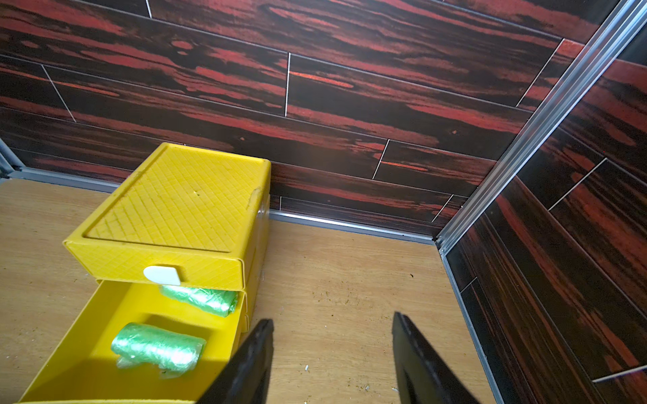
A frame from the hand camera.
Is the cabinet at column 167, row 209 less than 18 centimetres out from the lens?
No.

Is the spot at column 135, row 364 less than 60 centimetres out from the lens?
Yes.

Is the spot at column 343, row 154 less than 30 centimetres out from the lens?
No.

